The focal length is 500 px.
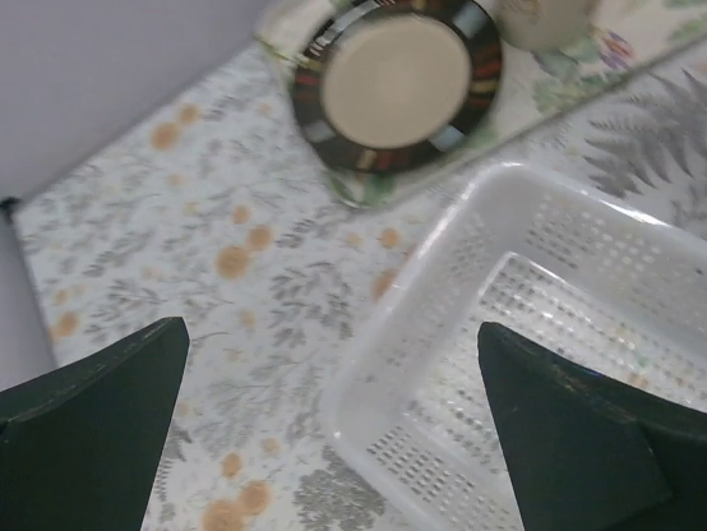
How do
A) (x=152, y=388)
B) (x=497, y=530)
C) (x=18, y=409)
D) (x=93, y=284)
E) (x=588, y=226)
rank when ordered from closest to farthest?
(x=18, y=409) → (x=152, y=388) → (x=588, y=226) → (x=497, y=530) → (x=93, y=284)

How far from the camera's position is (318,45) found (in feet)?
1.827

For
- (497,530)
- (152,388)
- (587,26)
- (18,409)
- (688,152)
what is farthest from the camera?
(587,26)

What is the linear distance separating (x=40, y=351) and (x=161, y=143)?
0.964 ft

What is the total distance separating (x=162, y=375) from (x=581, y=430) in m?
0.098

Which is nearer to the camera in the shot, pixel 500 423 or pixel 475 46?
pixel 500 423

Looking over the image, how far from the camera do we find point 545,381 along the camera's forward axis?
4.03 inches

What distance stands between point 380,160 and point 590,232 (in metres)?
0.208

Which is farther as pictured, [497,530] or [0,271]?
[0,271]

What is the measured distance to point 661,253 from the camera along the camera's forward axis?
0.354m

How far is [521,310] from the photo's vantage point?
0.459m

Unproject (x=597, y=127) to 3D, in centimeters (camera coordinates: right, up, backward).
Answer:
(23.4, 13.3, -48.6)

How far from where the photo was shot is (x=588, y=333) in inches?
17.31

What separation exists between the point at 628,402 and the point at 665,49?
52.4 centimetres

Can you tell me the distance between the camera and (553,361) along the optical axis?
0.108 metres

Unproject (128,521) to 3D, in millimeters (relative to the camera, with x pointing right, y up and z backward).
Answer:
(-50, -56, -107)

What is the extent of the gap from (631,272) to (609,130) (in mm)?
161

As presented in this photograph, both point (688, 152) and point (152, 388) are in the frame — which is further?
point (688, 152)

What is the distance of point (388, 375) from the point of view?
433 millimetres

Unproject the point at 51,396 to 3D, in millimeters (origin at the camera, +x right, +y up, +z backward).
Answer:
(-52, -22, -83)

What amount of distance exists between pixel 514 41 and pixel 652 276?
276 mm

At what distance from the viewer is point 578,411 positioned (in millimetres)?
89

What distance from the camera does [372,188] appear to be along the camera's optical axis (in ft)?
1.716
